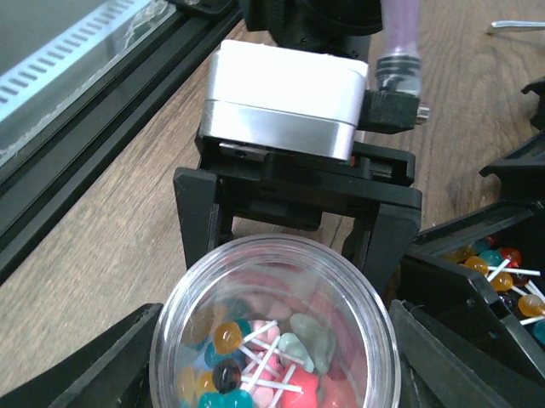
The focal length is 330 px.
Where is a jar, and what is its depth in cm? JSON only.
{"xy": [288, 282], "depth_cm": 10.7}
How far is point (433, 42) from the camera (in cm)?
39.0
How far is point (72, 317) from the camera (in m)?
0.196
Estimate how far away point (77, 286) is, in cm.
20.5
